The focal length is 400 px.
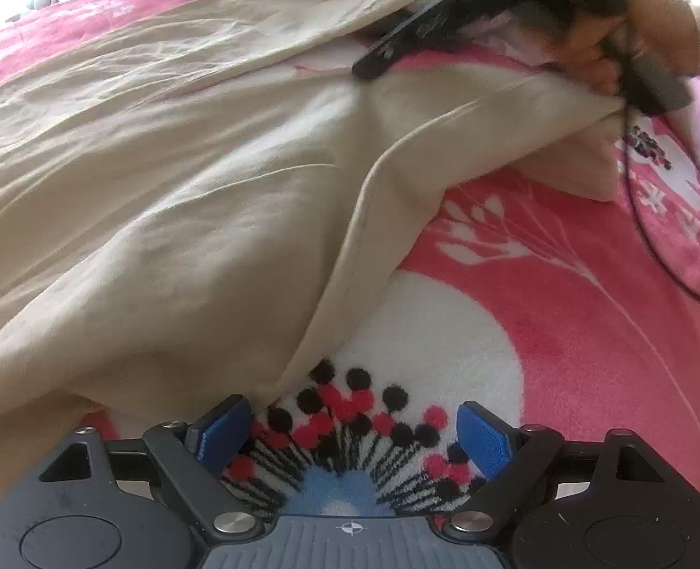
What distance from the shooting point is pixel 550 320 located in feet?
0.630

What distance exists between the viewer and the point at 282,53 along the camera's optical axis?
31.1cm

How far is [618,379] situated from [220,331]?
20.4 cm

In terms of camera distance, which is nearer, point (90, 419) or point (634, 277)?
point (90, 419)

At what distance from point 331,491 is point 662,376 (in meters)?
0.211

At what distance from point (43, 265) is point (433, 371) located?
0.654 ft

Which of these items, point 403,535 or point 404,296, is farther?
point 404,296

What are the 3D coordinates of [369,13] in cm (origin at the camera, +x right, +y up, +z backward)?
(1.9, 28.5, -34.7)

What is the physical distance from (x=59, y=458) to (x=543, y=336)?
20.5 centimetres

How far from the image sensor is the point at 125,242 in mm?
132

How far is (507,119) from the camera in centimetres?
20.6

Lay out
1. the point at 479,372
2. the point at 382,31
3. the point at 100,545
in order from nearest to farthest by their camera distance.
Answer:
the point at 100,545 → the point at 479,372 → the point at 382,31

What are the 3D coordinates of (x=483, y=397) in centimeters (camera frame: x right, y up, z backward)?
(5.8, -4.9, -16.1)

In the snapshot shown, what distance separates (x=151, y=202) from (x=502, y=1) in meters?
0.212

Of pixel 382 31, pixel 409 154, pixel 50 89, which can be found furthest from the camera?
pixel 382 31

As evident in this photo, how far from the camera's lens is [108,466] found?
0.068m

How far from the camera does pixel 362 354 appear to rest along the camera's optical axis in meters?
0.164

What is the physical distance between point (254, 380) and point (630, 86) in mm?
243

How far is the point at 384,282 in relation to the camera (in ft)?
0.609

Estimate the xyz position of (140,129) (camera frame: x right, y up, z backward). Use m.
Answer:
(-0.139, 0.105, -0.224)

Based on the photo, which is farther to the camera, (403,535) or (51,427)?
(51,427)

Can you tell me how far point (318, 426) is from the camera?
0.477 feet

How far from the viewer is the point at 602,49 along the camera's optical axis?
0.154 meters
